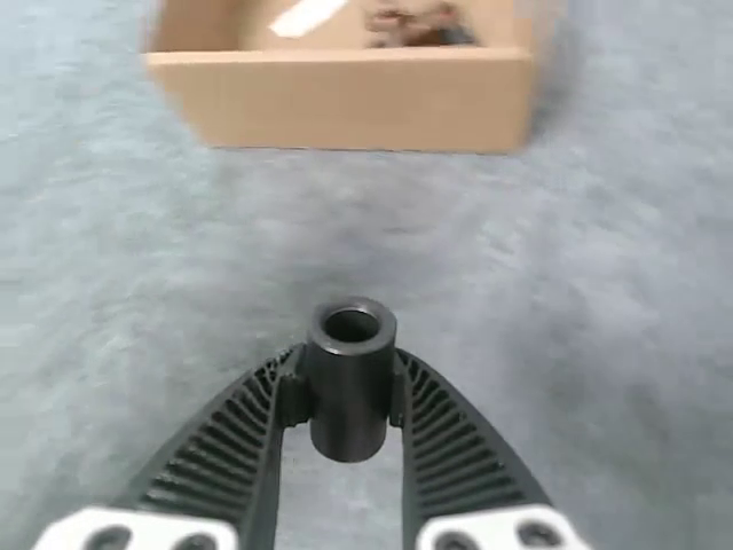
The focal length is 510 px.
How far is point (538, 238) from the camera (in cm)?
25.7
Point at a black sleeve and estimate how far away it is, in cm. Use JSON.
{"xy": [349, 371], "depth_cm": 11.2}
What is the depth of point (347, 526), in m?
0.218
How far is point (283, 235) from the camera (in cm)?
28.1
